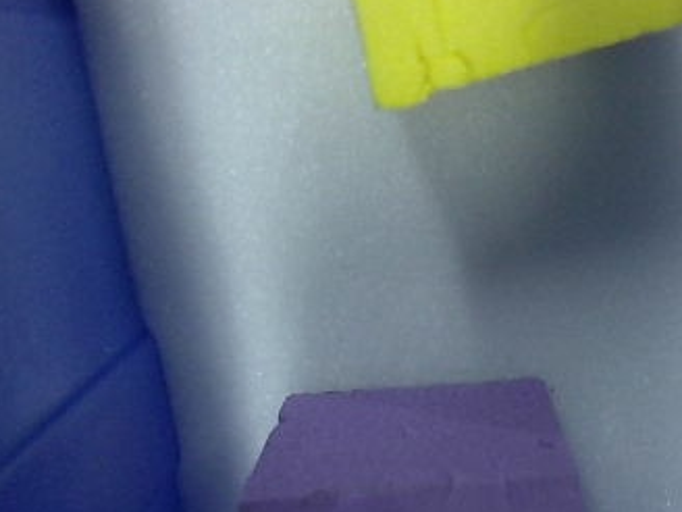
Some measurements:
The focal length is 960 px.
> Does the gap between the lens and the spot at pixel (179, 207) exceed 400 mm? (yes/no)
No
> Report the point-to-point distance between the spot at pixel (497, 86) and the spot at pixel (275, 217). (Unit: millimetres) A rough figure will do.
56 mm
> what depth is the spot at pixel (59, 296) at
(Unit: millimetres) A rough figure will do.
191 mm
